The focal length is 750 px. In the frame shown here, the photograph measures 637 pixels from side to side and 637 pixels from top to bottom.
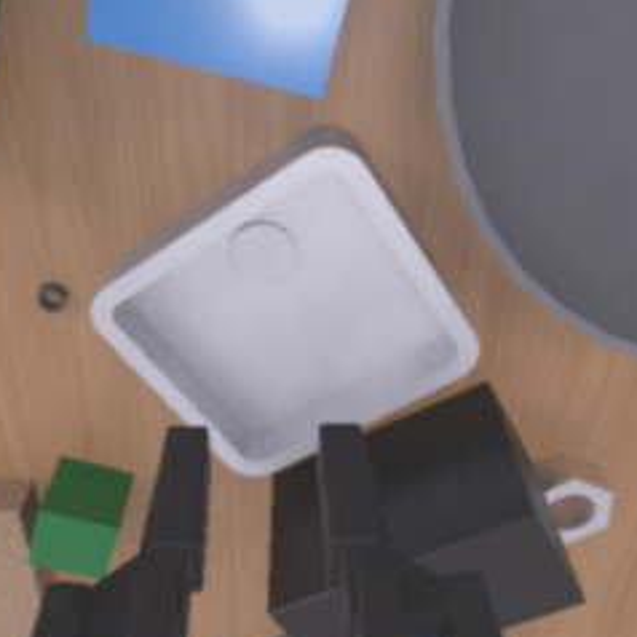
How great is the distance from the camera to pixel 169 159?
0.242 m

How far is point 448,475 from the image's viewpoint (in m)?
0.260

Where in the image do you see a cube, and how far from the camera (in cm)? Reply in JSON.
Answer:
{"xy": [81, 517], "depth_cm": 28.2}

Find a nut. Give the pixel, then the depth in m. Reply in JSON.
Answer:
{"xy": [54, 290], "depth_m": 0.259}

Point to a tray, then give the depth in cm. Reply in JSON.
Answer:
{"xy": [295, 325], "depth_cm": 27.2}

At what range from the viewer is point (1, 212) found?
0.819 feet

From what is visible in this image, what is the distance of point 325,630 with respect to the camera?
0.838 ft
